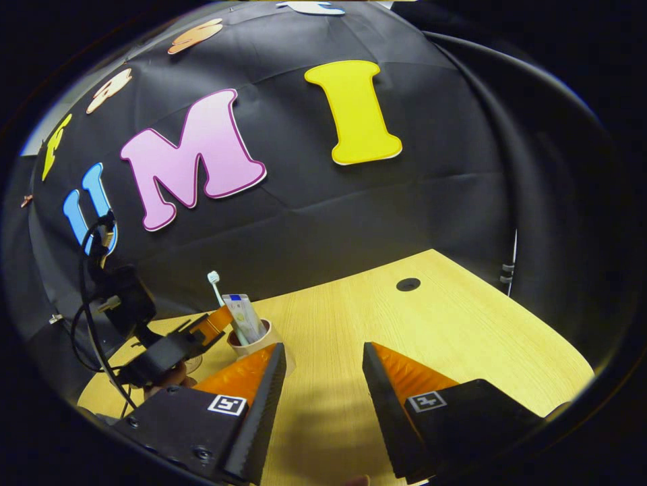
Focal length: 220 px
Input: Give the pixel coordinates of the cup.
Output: x=250, y=343
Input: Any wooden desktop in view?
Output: Yes
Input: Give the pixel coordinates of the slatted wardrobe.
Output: Not in frame
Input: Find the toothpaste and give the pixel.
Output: x=244, y=316
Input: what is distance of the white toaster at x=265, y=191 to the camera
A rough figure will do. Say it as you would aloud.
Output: White toaster not visible
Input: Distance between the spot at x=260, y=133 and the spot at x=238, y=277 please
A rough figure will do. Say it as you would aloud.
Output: Seventeen inches
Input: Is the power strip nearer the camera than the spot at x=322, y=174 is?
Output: No power strip in view
